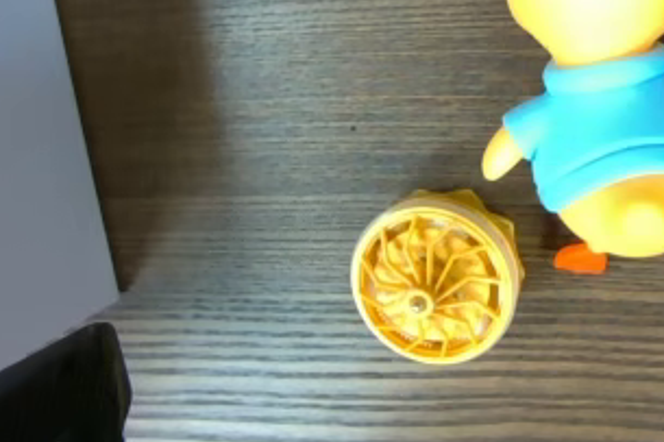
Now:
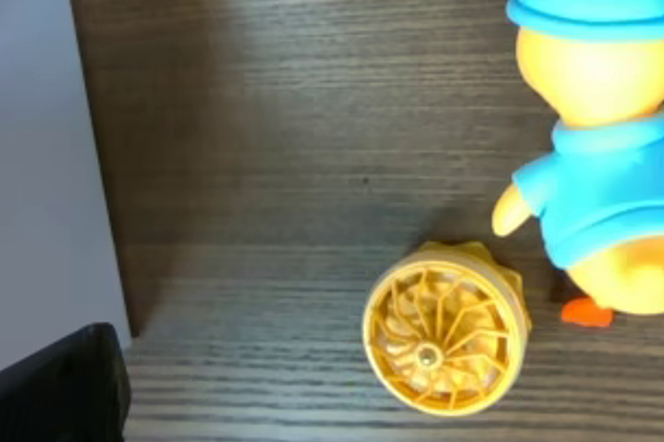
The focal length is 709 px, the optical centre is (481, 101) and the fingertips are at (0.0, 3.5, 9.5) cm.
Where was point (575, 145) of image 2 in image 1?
[566, 84]
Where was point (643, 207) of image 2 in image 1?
[637, 146]
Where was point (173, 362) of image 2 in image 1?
[161, 316]
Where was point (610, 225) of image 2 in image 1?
[603, 165]
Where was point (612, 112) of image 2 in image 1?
[605, 48]
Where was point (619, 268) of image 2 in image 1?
[612, 209]
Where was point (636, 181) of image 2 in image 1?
[630, 120]
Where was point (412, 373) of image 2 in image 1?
[403, 322]
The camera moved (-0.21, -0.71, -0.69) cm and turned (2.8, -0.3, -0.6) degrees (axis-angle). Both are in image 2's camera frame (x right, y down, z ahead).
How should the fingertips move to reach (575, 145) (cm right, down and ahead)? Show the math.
In image 1: (566, 84)
Lens distortion: small
With the camera's turn undone = (566, 84) rotated by (-2.8, 0.3, 0.6) degrees = (570, 120)
Disparity in y = 120 − 145 = -25 px
Pixels from centre = 120 − 101 = 19 px
Depth = (focal length × move down − pixels from centre × move ahead) ÷ disparity = (709 × (-0.71) − 19 × (-0.69)) ÷ (-25) = (-503.39 − (-13.11)) ÷ (-25) = -490.28 ÷ (-25) = 19.6 cm
Right of the camera = (x − centre x) × depth ÷ focal length = (575 − 481) × 19.6 ÷ 709 = 2.6 cm
Down from the camera = (y − centre y) × depth ÷ focal length = (145 − 101) × 19.6 ÷ 709 = 1.2 cm
From the fingertips = (right, down, depth) − fingertips = (2.6, 1.2, 19.6) − (0.0, 3.5, 9.5) = (2.6, -2.3, 10.1) cm
Would closing now pinch that exact spot? no
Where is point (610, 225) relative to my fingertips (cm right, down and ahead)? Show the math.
In image 1: (603, 165)
Lens distortion: small
With the camera's turn undone = (603, 165) rotated by (-2.8, 0.3, 0.6) degrees = (607, 201)
Disparity in y = 201 − 225 = -24 px
Pixels from centre = 201 − 101 = 100 px
Depth = (focal length × move down − pixels from centre × move ahead) ÷ disparity = (709 × (-0.71) − 100 × (-0.69)) ÷ (-24) = (-503.39 − (-69)) ÷ (-24) = -434.39 ÷ (-24) = 18.1 cm
Right of the camera = (x − centre x) × depth ÷ focal length = (610 − 481) × 18.1 ÷ 709 = 3.3 cm
Down from the camera = (y − centre y) × depth ÷ focal length = (225 − 101) × 18.1 ÷ 709 = 3.2 cm
From the fingertips = (right, down, depth) − fingertips = (3.3, 3.2, 18.1) − (0.0, 3.5, 9.5) = (3.3, -0.3, 8.6) cm
Would closing now pinch that exact spot? no
